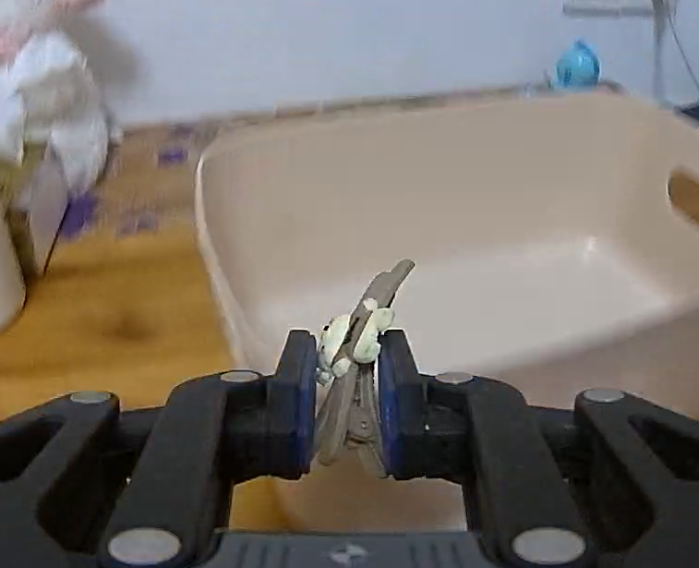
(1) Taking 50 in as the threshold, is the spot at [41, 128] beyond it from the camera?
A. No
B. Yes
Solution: A.
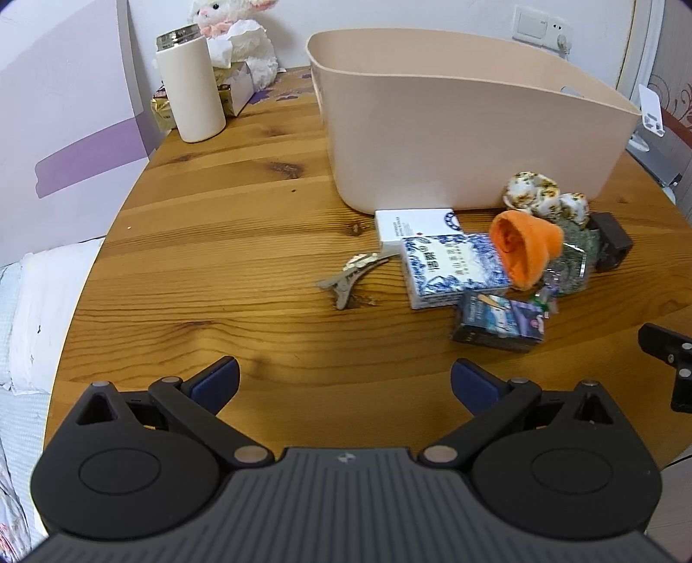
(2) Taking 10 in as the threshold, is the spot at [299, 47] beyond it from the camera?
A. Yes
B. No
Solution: A.
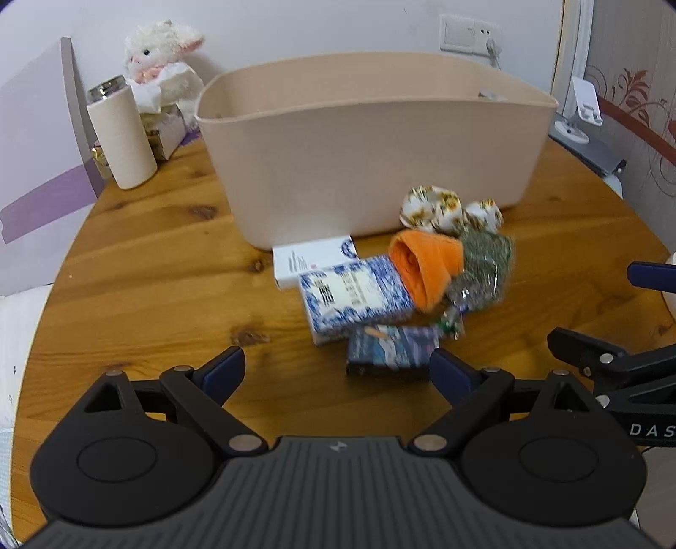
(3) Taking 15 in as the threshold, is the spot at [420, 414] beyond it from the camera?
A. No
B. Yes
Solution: A.
